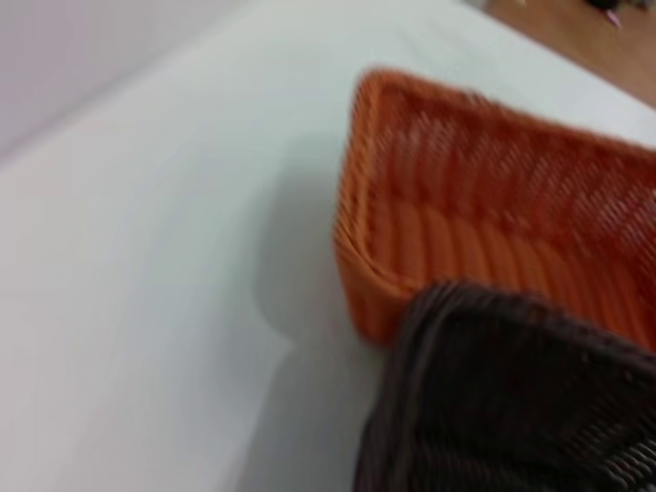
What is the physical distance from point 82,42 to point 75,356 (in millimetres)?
239

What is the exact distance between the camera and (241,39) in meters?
0.57

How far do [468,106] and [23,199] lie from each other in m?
0.31

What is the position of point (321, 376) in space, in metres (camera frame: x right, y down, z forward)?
(0.000, 0.078, 0.382)

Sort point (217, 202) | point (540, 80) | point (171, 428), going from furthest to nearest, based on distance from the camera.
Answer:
point (540, 80), point (217, 202), point (171, 428)

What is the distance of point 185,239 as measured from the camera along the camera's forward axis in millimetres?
417

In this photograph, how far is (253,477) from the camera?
0.33 metres

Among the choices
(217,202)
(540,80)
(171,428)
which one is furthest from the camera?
(540,80)

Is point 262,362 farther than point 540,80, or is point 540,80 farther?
point 540,80

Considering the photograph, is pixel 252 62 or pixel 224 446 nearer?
pixel 224 446

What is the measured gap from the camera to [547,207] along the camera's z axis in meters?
0.50

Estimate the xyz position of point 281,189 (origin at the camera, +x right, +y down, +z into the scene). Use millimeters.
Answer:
(-30, -45, 471)

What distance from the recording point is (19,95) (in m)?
0.43

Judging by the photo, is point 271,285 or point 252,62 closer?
point 271,285

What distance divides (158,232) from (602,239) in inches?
13.75

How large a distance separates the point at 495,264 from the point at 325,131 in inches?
7.01

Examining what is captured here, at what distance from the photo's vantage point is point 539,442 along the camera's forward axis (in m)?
0.37

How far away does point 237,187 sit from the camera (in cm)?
46.0

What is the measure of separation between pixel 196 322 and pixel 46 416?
96 mm

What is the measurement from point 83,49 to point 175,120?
0.264ft

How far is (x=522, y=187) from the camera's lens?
493 millimetres

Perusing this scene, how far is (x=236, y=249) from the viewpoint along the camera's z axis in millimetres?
424

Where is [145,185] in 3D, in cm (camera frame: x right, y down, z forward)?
(-12.2, -4.4, 43.5)
